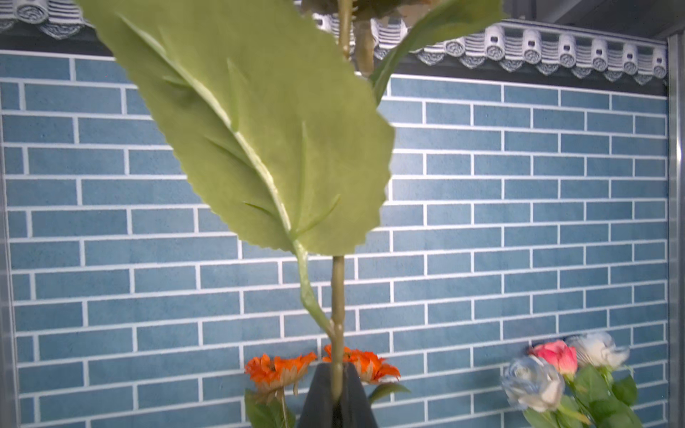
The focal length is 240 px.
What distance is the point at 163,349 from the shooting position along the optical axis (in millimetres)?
362

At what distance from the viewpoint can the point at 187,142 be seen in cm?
7.1

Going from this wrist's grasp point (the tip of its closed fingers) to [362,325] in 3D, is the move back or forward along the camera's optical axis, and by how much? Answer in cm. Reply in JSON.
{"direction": "forward", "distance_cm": 31.2}

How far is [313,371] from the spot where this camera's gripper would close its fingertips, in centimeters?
33.4

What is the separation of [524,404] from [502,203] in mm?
300

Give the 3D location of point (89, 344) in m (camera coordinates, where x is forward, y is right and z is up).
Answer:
(0.346, -0.357, -0.155)

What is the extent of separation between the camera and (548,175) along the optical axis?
465mm

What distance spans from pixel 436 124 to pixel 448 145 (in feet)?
0.13

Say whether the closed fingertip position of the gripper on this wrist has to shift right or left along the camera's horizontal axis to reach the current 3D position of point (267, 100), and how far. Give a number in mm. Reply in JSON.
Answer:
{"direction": "left", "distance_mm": 18}

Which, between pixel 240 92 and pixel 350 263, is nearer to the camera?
pixel 240 92

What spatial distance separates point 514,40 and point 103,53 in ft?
2.20

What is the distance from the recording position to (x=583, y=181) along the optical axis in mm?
485

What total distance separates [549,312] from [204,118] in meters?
0.65

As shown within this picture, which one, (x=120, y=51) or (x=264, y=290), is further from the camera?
(x=264, y=290)

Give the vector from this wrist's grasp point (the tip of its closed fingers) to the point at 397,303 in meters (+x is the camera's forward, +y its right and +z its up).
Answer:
(0.322, 0.109, -0.071)

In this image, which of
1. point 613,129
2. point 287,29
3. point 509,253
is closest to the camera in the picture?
point 287,29

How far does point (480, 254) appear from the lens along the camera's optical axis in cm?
44.2

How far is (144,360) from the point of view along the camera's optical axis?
14.09 inches

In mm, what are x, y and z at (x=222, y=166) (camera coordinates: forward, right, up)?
(73, -34, 18)

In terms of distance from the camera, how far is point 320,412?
0.07 m

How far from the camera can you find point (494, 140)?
0.44 m

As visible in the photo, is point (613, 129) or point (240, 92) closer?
point (240, 92)

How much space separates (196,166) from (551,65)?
652mm

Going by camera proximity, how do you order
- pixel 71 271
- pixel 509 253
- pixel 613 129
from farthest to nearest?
pixel 613 129 > pixel 509 253 > pixel 71 271

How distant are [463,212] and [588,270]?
12.43 inches

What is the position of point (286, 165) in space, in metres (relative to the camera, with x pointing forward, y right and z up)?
(0.070, -0.014, 0.017)

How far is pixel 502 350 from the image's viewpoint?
45.5cm
